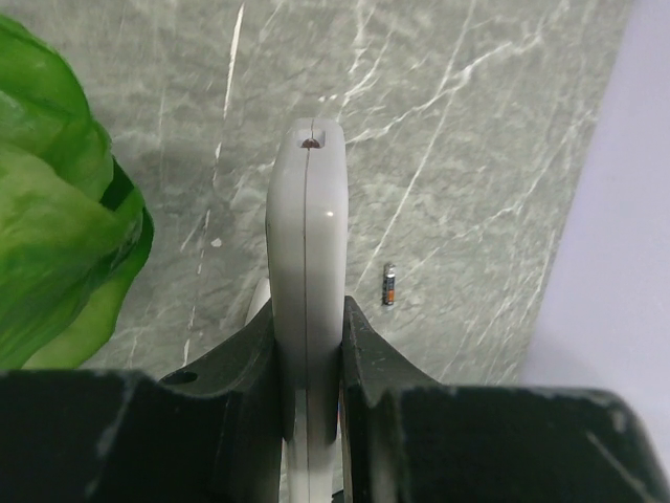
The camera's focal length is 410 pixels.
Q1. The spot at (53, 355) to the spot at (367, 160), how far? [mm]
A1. The distance is about 258 mm.

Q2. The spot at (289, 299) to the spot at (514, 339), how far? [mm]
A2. The distance is about 626 mm.

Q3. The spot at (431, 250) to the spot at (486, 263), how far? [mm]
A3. The distance is about 123 mm.

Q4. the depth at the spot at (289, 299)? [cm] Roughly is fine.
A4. Around 9 cm.

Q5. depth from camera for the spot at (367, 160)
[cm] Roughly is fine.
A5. It's roughly 33 cm from the lens.

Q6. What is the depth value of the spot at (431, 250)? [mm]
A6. The depth is 417 mm.

